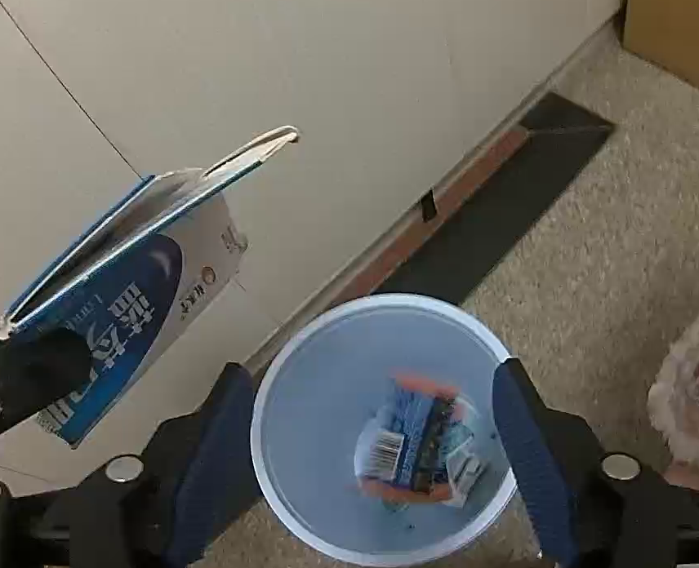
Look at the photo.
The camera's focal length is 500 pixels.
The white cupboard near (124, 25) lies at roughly 30.9 centimetres from the camera.
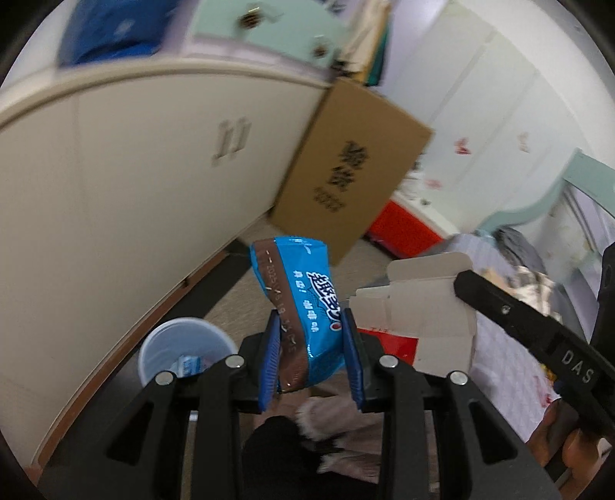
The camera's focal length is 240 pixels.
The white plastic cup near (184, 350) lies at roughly 59.3 centimetres from the camera.
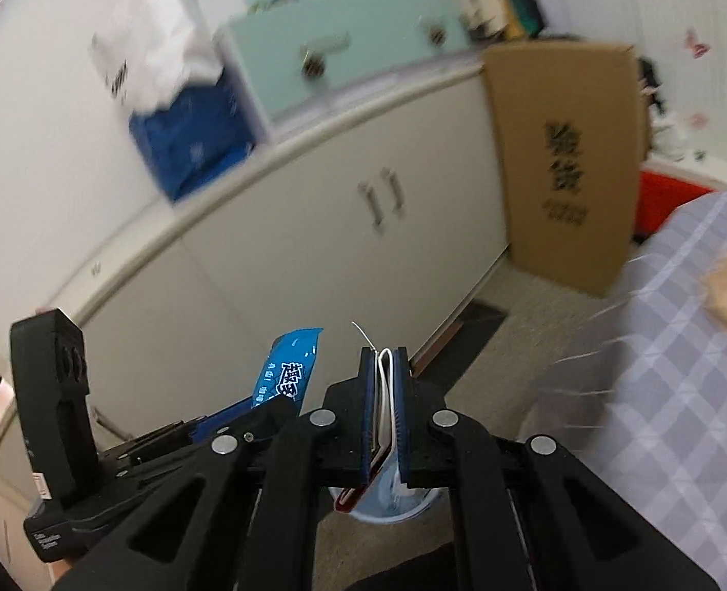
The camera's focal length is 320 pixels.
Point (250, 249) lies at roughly 51.1 centimetres from the camera.
